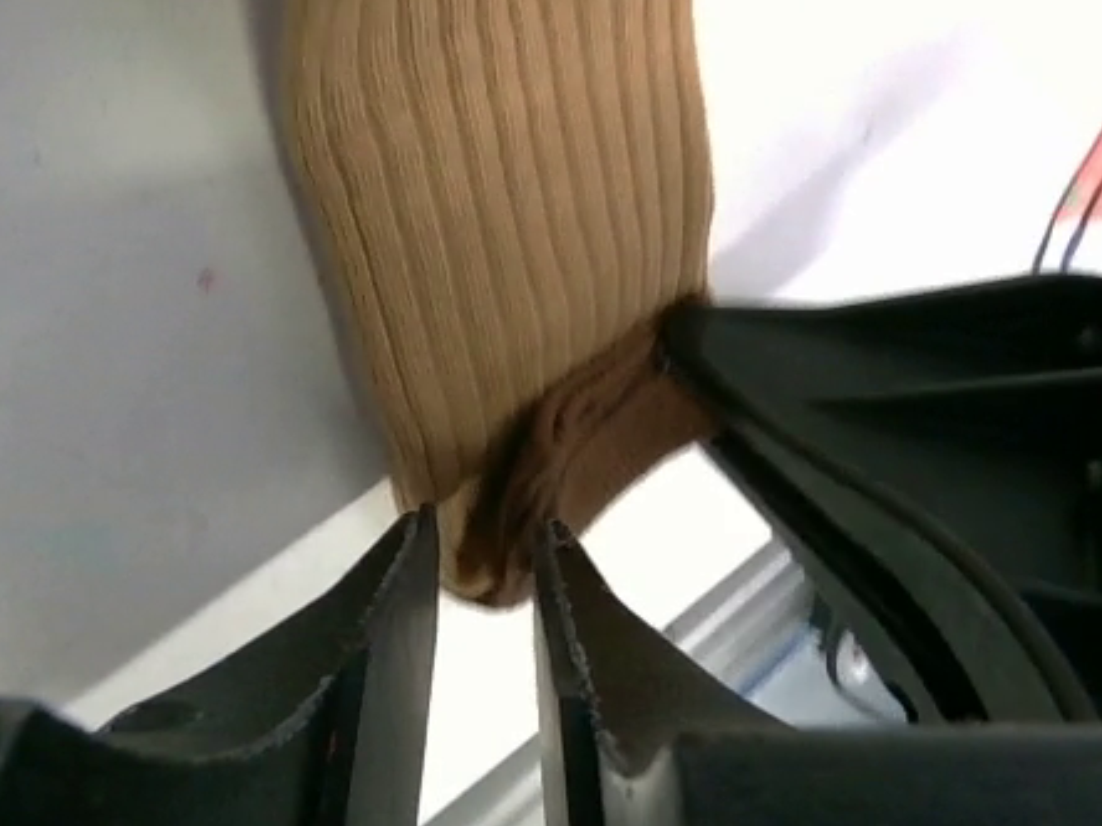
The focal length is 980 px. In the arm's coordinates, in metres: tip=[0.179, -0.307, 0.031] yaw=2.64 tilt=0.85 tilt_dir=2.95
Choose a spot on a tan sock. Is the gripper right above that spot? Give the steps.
Tan sock: pixel (495, 135)
Where the gripper would land: (422, 493)
Gap right in the picture ≈ 0.021 m
Gap up in the picture ≈ 0.053 m
Picture right, in the arm's axes = (cos(yaw), sin(yaw)) = (cos(2.64), sin(2.64)) = (-0.877, 0.481)
Picture up, in the arm's axes = (-sin(yaw), cos(yaw)) = (-0.481, -0.877)
Move = gap right × picture right + gap up × picture up = 0.021 × (-0.877, 0.481) + 0.053 × (-0.481, -0.877) = (-0.044, -0.036) m
Goal = tip + move = (0.179, -0.307) + (-0.044, -0.036) = (0.135, -0.343) m
Length of the move = √((-0.044)² + (-0.036)²) = 0.057 m
Lined up (within 0.02 m)? 0.057 ≥ 0.02, so no
